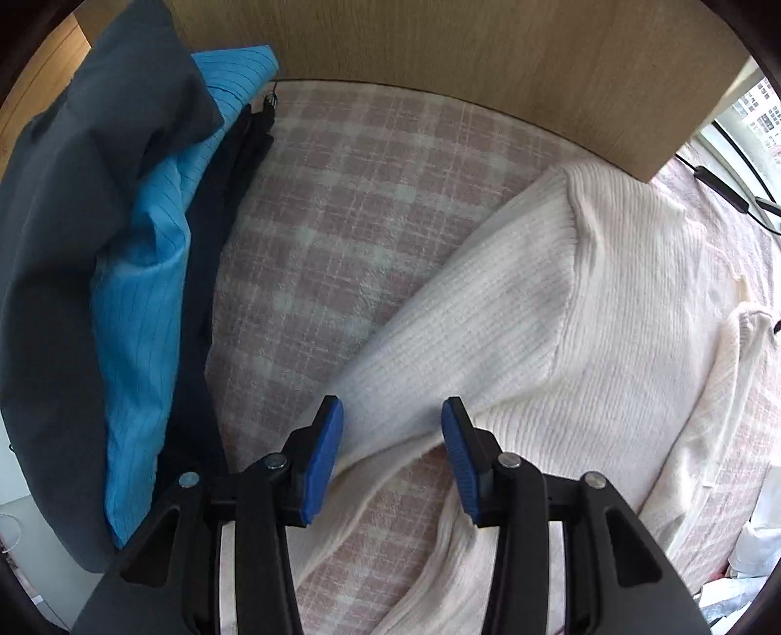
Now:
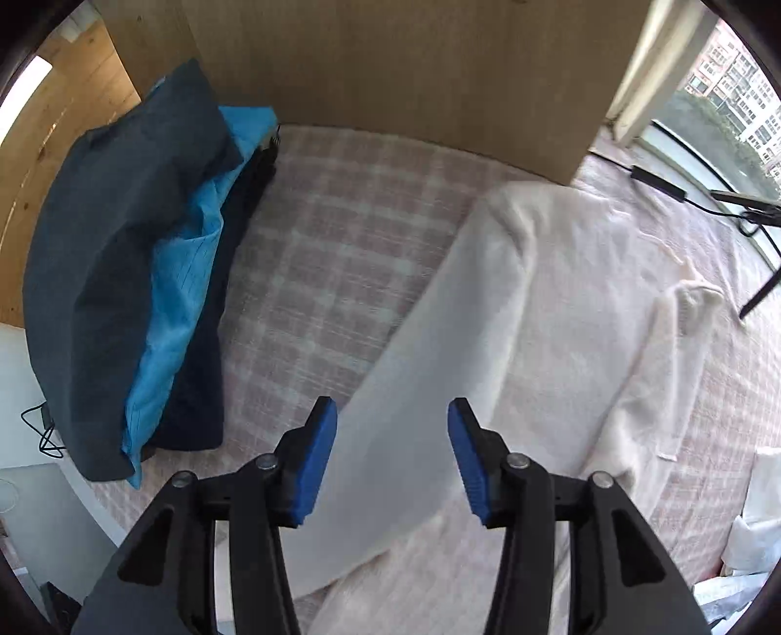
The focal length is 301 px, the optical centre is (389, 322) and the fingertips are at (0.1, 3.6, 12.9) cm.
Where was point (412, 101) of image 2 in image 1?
[466, 59]
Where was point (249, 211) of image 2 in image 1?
[238, 196]
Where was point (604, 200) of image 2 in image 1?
[677, 205]
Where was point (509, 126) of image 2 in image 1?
[590, 105]
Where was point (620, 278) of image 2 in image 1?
[694, 300]
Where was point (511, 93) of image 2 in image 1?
[598, 68]
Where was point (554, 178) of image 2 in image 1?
[634, 173]
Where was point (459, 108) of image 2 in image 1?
[530, 73]
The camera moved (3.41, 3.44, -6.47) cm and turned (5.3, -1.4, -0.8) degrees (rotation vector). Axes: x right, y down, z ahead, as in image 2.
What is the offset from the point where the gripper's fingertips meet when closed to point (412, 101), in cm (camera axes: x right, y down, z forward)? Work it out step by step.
Same point in image 1: (466, 59)
Lens distortion: too large to triangulate
Depth by eye ≈ 21.5 cm
Right of the camera ≈ 2.1 cm
Down from the camera ≈ -19.8 cm
From the fingertips = (right, down, depth) − fingertips = (2.1, -19.8, 21.5) − (0.1, 3.6, 12.9) = (2.0, -23.4, 8.6) cm
Between the fingers? no
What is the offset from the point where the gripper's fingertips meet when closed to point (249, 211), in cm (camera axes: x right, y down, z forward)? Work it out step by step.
Same point in image 1: (238, 196)
Lens distortion: too large to triangulate
Depth by eye ≈ 21.1 cm
Right of the camera ≈ -11.3 cm
Down from the camera ≈ -8.9 cm
From the fingertips = (right, down, depth) − fingertips = (-11.3, -8.9, 21.1) − (0.1, 3.6, 12.9) = (-11.4, -12.5, 8.2) cm
Between the fingers? no
